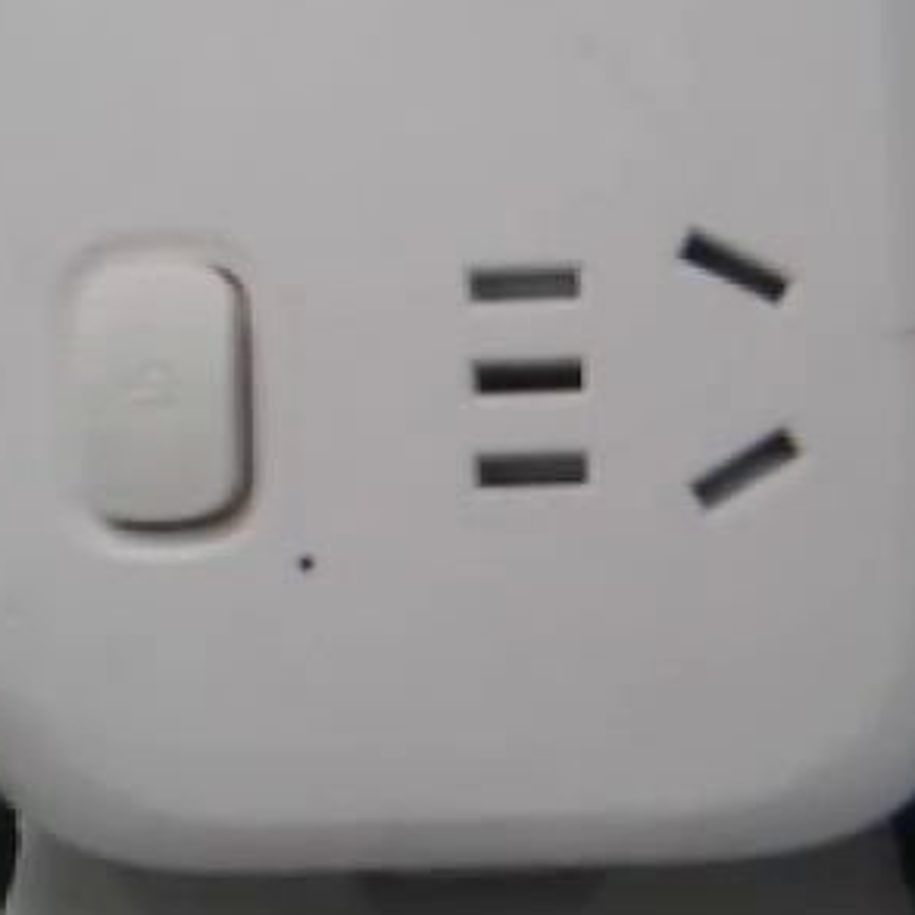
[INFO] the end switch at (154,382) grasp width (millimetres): 11
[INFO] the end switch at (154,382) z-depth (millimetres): 99
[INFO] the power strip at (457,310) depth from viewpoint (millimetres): 98
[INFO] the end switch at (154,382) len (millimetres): 18
